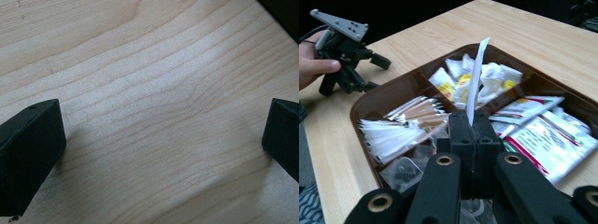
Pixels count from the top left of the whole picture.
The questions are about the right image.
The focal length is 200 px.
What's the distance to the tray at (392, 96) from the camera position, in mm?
Close to 331 mm.
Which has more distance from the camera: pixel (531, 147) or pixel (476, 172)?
That would be pixel (531, 147).
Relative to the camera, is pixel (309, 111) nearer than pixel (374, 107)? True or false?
False.
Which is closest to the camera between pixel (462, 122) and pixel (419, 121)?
Closer: pixel (462, 122)
